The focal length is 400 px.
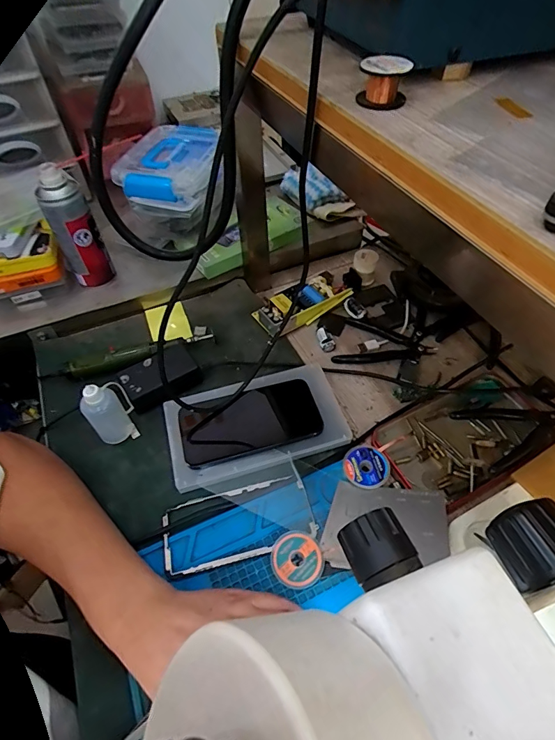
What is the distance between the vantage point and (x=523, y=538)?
240 mm

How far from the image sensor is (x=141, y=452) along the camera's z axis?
1.416ft

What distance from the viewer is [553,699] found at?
12.3 centimetres

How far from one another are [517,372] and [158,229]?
1.726 feet

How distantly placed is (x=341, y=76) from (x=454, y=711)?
13.19 inches

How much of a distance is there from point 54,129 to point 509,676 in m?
0.796

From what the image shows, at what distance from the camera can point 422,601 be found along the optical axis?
128mm

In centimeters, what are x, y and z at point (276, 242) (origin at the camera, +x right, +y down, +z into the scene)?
(-0.2, -19.0, 59.6)

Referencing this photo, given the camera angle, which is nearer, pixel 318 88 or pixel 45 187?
pixel 318 88

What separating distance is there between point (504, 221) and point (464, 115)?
0.347 feet

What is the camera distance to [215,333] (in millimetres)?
530

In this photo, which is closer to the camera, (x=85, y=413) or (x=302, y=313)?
(x=85, y=413)

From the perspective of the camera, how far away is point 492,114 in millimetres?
229

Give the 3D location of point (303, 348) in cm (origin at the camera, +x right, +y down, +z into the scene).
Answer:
(3.4, -2.9, 52.3)

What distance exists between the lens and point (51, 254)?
1.682ft

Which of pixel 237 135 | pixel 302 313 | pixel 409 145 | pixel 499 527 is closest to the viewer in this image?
pixel 409 145

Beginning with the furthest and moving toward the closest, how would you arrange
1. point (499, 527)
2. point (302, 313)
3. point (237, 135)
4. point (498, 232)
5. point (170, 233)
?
1. point (170, 233)
2. point (302, 313)
3. point (237, 135)
4. point (499, 527)
5. point (498, 232)

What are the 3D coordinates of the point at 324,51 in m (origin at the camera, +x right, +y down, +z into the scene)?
(0.035, -0.236, 0.295)

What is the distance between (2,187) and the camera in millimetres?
526

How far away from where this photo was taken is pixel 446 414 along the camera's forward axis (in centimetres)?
45.3

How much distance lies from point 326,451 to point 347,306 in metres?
0.220

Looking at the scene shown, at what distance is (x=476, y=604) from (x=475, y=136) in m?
0.223
